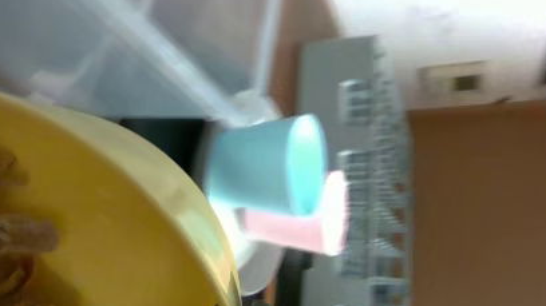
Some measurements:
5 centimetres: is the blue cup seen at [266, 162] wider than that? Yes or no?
yes

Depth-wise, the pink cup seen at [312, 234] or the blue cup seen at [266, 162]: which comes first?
the blue cup

